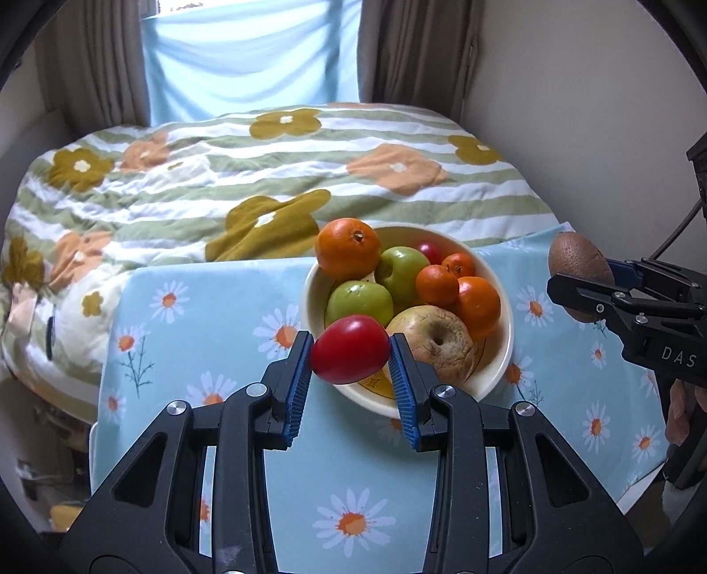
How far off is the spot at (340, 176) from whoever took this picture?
707 millimetres from the camera.
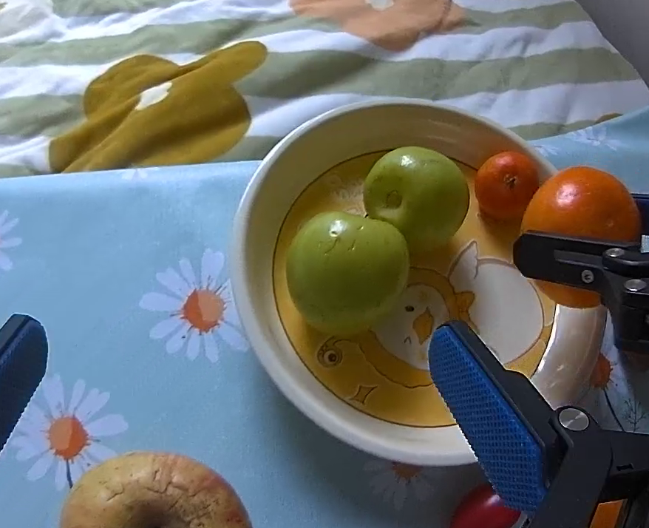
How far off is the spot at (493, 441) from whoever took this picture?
87 millimetres from the camera.
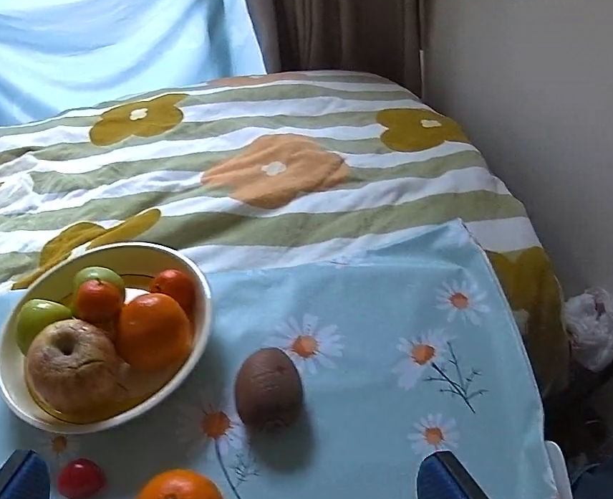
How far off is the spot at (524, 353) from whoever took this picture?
331 millimetres from the camera.
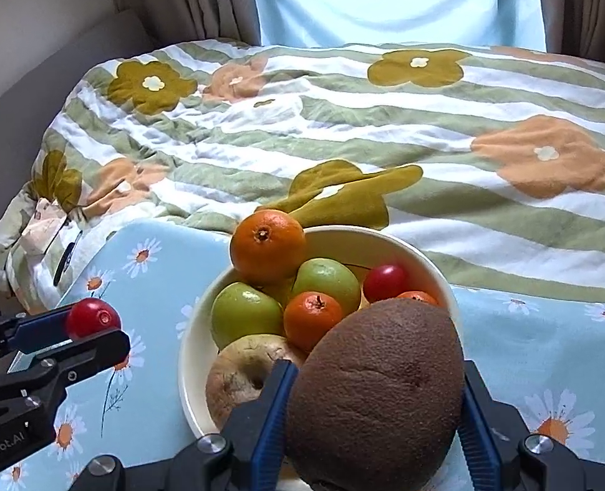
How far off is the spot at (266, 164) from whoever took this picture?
812 millimetres from the camera.
